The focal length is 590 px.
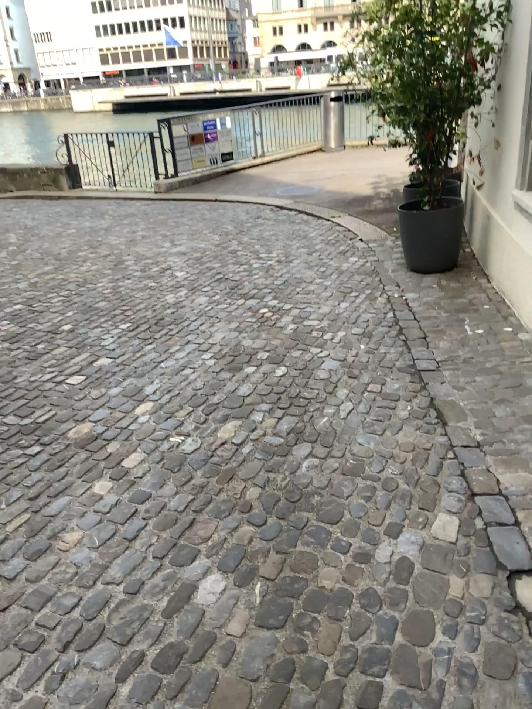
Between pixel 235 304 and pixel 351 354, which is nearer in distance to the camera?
pixel 351 354

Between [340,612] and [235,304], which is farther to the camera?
[235,304]

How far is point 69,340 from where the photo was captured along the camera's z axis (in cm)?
422

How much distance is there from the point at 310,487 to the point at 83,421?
4.32 ft

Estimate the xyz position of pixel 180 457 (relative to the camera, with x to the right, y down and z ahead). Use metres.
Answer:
(-0.39, 0.51, 2.72)

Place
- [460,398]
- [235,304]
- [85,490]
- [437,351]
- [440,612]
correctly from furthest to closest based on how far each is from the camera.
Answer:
1. [235,304]
2. [437,351]
3. [460,398]
4. [85,490]
5. [440,612]

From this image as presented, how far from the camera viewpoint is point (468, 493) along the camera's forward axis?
2363mm

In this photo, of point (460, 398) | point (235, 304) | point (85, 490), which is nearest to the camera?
point (85, 490)

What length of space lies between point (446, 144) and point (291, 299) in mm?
1715

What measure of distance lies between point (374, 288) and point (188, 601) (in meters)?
3.39

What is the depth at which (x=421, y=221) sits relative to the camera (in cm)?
482

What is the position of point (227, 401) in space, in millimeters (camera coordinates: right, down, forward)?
(-203, 297, 3184)

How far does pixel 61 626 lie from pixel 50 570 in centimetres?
26

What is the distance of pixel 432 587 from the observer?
6.32ft

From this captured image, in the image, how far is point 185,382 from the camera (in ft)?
11.3

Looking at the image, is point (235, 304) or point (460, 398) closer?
point (460, 398)

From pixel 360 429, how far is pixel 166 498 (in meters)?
0.99

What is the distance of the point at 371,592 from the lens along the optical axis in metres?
1.92

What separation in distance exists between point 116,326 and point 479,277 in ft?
9.72

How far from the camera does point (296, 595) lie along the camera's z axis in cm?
192

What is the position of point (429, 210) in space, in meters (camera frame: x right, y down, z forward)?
(1.35, -1.12, 4.82)

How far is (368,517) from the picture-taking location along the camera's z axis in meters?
2.26

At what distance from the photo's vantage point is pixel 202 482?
253 centimetres
